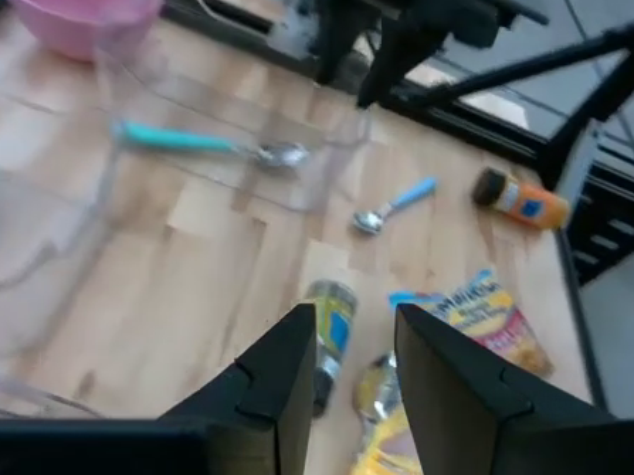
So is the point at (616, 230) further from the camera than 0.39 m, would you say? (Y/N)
Y
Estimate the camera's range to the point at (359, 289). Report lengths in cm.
44.4 cm
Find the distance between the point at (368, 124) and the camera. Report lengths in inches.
24.4 in
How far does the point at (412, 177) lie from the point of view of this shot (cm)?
58.2 cm
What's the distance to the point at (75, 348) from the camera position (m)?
0.327 m
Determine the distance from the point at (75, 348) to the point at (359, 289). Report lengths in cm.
24.6 cm
